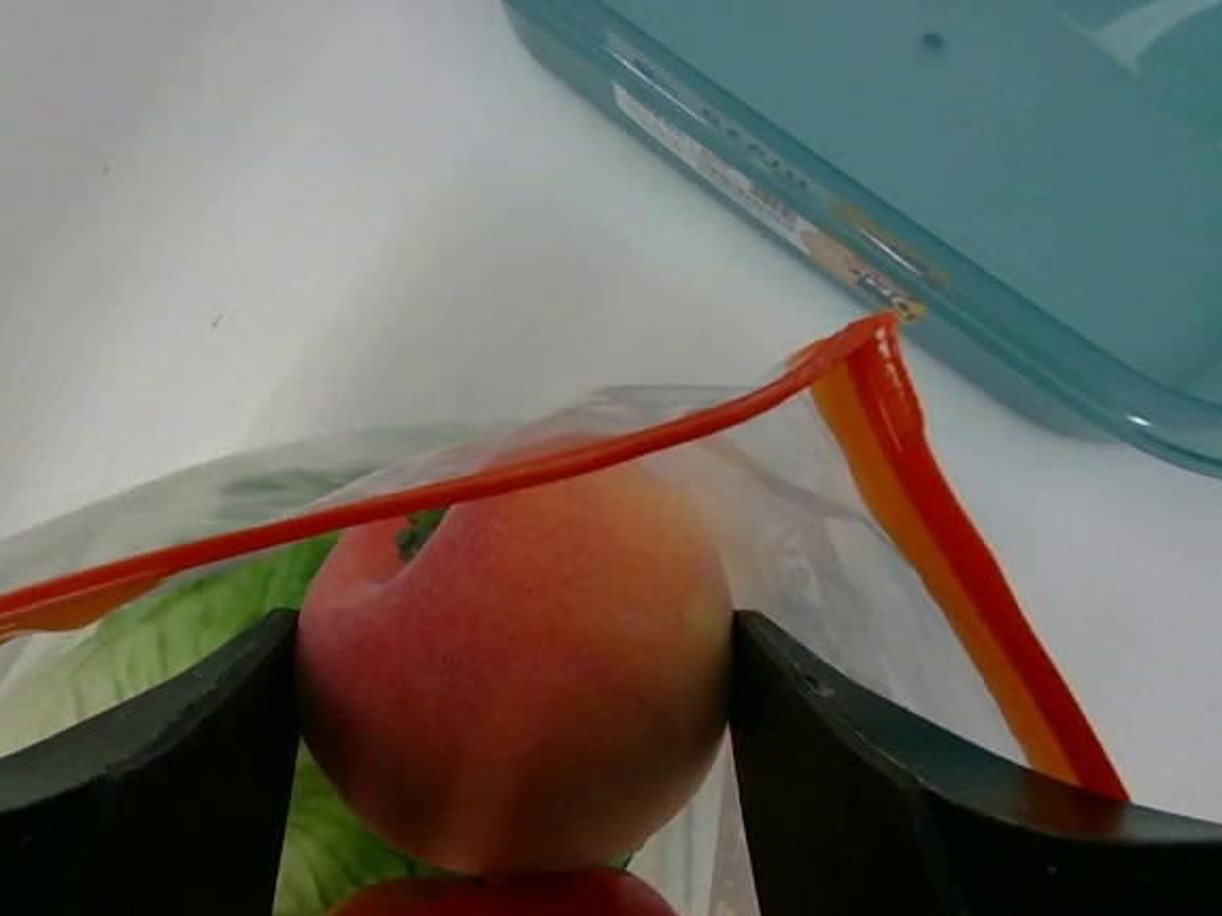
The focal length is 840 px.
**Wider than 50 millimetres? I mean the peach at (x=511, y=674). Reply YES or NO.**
YES.

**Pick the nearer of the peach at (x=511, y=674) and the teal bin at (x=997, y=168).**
The peach.

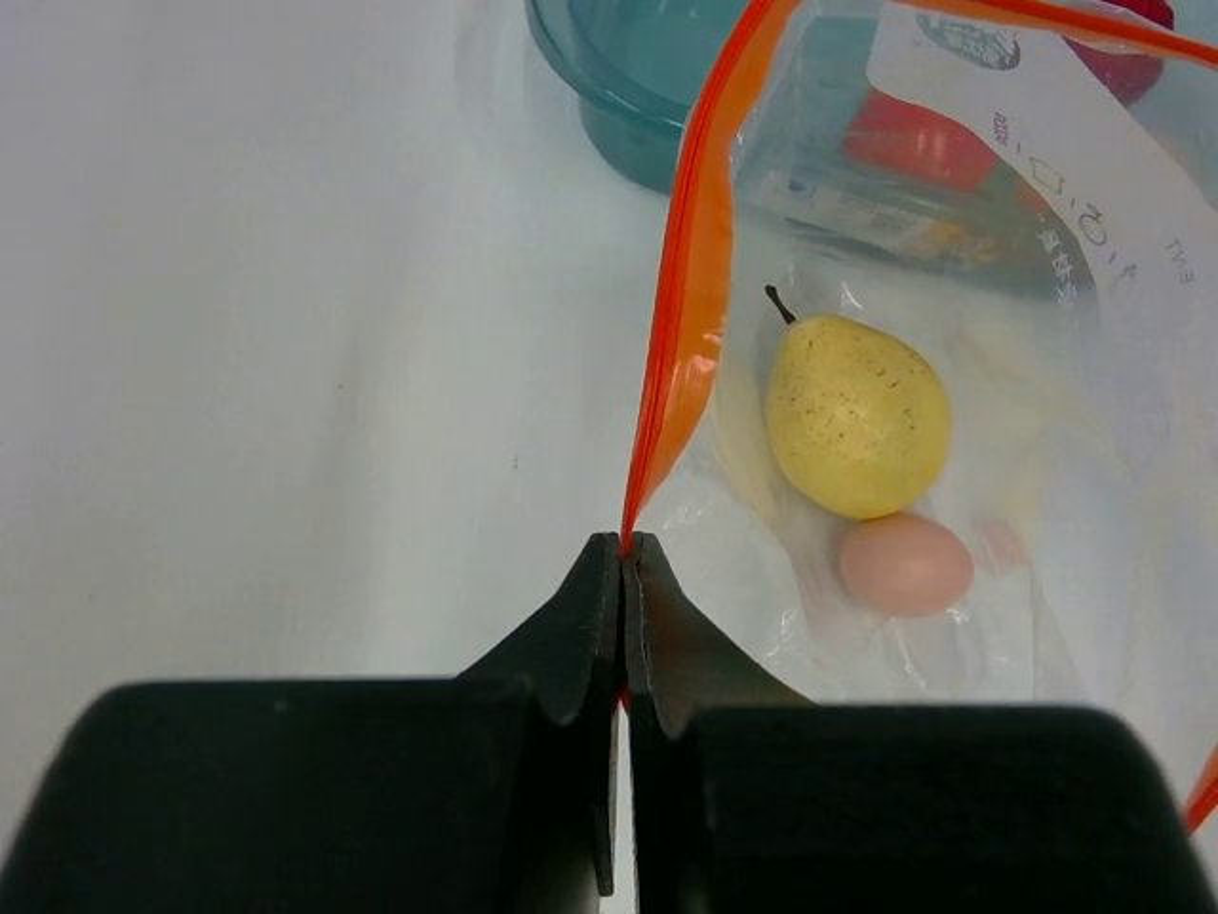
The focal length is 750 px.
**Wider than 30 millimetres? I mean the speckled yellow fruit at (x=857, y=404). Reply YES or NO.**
YES.

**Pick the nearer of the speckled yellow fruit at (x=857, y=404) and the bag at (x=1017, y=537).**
The speckled yellow fruit.

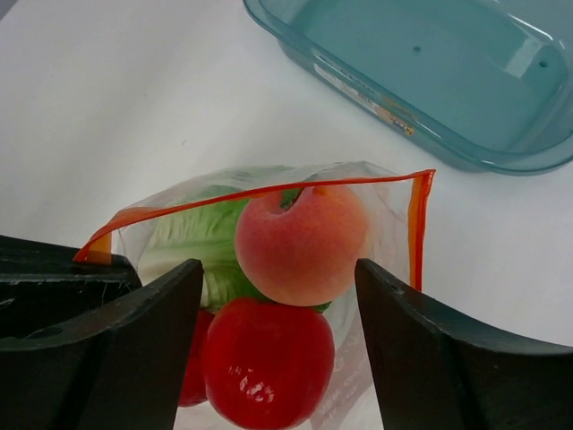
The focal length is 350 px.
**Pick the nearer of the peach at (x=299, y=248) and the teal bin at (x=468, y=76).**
The peach.

